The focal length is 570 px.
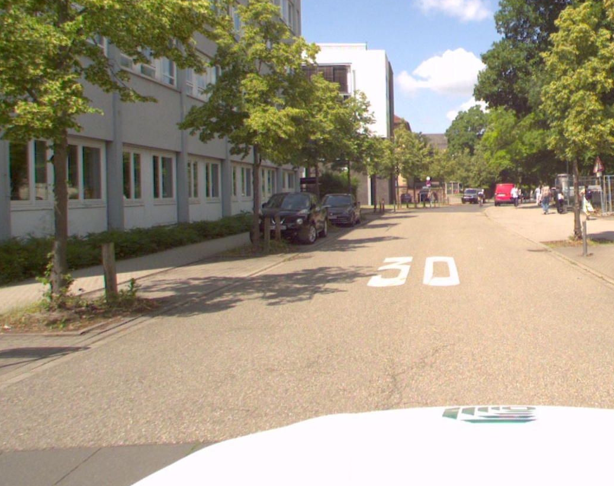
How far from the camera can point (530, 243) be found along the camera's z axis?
50.1 ft

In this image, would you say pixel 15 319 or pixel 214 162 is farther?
pixel 214 162

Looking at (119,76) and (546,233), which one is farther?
(546,233)

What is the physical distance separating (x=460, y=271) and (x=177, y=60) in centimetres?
578

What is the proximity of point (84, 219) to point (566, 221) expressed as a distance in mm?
17800

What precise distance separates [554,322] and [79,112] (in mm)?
5652

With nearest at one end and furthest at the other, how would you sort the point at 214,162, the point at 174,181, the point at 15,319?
the point at 15,319
the point at 174,181
the point at 214,162

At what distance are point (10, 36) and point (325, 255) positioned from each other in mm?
9266

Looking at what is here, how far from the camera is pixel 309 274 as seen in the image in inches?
459

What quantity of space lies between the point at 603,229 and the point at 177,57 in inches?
588

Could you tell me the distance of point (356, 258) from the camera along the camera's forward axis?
539 inches

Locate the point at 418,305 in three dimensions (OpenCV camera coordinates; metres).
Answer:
(1.47, 0.82, 7.52)

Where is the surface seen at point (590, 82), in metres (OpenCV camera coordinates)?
(6.97, -3.91, 12.80)

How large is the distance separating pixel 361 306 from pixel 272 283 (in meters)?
3.26

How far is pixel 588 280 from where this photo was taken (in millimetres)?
8858

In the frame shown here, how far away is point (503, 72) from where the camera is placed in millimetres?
32653

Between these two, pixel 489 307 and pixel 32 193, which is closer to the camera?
pixel 489 307

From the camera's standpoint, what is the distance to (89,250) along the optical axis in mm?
14360

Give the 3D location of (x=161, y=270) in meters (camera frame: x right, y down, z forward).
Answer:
(-2.72, 0.51, 13.33)

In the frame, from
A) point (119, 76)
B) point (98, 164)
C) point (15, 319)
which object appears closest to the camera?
point (15, 319)

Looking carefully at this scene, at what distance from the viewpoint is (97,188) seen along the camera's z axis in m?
19.2

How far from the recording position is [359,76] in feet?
211

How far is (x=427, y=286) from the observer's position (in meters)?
8.97
